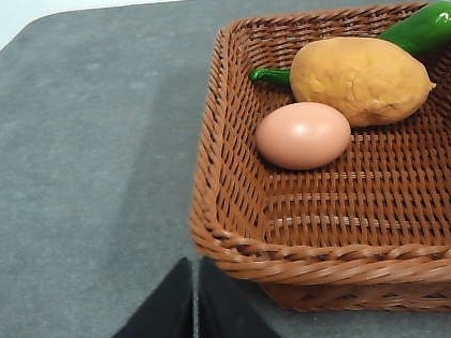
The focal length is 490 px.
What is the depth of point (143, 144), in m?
0.388
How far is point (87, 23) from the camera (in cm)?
67.4
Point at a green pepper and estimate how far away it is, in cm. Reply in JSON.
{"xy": [425, 27], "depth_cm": 35.7}
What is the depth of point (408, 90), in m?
0.316
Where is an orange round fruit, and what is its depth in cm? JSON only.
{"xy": [359, 82], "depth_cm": 31.8}
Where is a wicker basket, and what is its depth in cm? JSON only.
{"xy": [349, 266], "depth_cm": 18.7}
